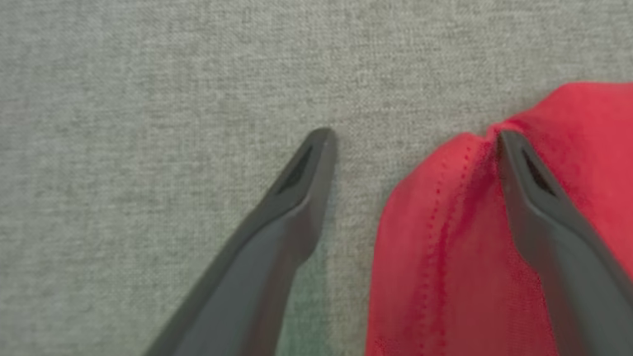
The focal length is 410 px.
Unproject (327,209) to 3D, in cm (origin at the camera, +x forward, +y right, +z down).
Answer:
(10.1, 0.3, 0.7)

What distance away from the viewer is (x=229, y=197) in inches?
4.17

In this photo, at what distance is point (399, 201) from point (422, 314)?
26 mm

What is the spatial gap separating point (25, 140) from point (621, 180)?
14.9 cm

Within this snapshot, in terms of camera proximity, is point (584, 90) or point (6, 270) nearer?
point (584, 90)

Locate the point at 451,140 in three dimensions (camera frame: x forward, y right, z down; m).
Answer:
(0.096, 0.033, -0.009)

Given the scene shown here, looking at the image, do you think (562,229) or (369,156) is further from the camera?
(369,156)

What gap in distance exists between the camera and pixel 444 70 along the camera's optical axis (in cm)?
10.0

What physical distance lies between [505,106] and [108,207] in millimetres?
102

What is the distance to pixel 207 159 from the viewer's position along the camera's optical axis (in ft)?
0.354

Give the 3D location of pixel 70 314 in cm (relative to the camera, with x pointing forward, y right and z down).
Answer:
(11.0, -5.6, 3.1)

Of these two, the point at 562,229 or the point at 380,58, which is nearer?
the point at 562,229

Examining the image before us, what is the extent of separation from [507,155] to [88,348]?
0.106 meters

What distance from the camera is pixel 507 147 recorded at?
8.8cm

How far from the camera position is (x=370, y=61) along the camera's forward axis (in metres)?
0.104

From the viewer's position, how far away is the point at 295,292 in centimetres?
10.1

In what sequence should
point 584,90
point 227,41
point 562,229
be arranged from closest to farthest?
point 562,229 < point 584,90 < point 227,41

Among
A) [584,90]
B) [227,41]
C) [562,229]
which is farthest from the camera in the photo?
[227,41]

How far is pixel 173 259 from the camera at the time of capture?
107 millimetres

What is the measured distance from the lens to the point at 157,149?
4.35 inches

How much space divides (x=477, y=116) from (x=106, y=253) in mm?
96

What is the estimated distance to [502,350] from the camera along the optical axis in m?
0.089

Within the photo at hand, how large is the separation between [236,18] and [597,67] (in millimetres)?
99
